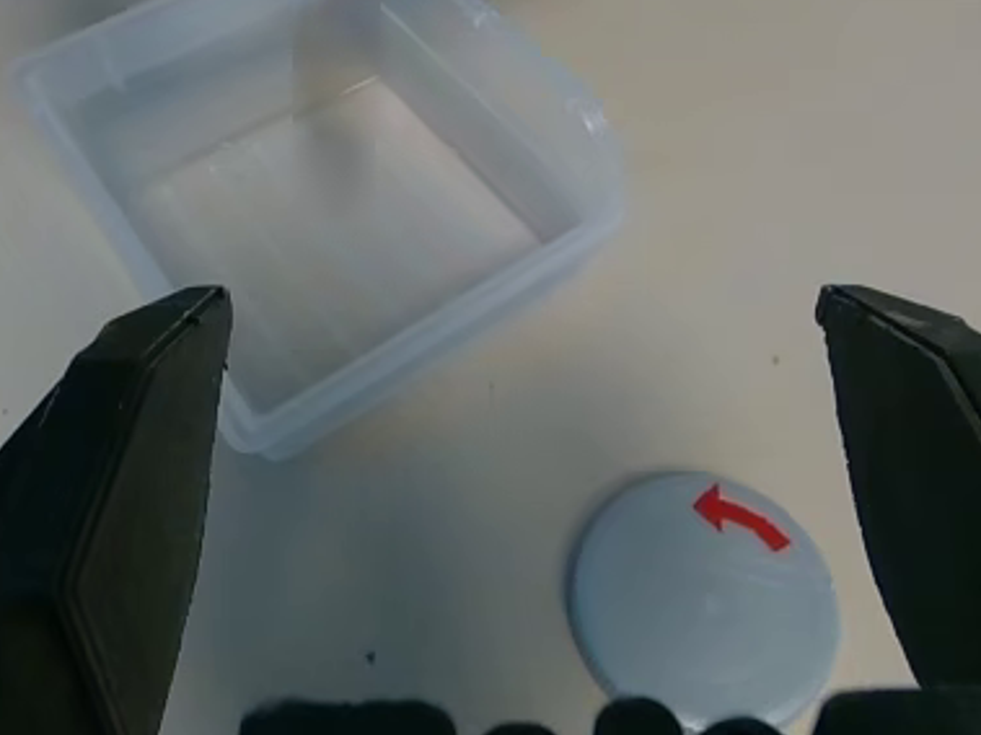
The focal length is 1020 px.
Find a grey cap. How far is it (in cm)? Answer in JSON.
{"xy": [700, 599], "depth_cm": 20.7}
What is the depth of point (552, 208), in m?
0.27
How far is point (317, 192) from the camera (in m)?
0.28
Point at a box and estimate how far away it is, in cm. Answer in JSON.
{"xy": [330, 174], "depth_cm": 28.6}
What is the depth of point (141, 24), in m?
0.25
